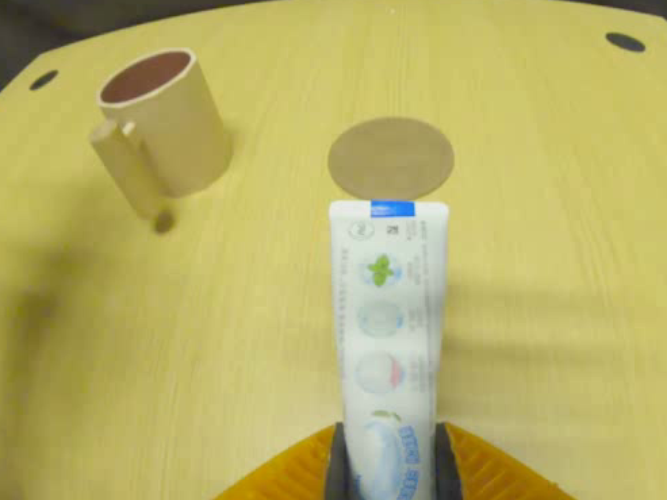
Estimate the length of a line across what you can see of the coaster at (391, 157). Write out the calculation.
True span ≈ 9.5 cm
Opposite edges: (328, 158), (455, 158)
Span in pixels = 455 − 328 = 127 px
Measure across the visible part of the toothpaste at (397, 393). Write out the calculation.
True span ≈ 2.7 cm
Opposite edges: (341, 393), (436, 393)
Span in pixels = 436 − 341 = 95 px
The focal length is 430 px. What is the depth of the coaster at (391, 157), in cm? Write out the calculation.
Distance from the camera = focal length × true span ÷ span in pixels = 430 × 9.5 ÷ 127 = 32.2 cm
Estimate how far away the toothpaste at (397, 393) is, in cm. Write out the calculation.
Distance from the camera = focal length × true span ÷ span in pixels = 430 × 2.7 ÷ 95 = 12.2 cm
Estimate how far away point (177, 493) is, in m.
0.17
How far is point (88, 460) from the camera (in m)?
0.17
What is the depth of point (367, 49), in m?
0.42
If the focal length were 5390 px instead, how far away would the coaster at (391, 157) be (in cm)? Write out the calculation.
Distance from the camera = focal length × true span ÷ span in pixels = 5390 × 9.5 ÷ 127 = 403.2 cm
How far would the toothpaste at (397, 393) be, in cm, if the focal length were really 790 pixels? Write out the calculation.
Distance from the camera = focal length × true span ÷ span in pixels = 790 × 2.7 ÷ 95 = 22.5 cm
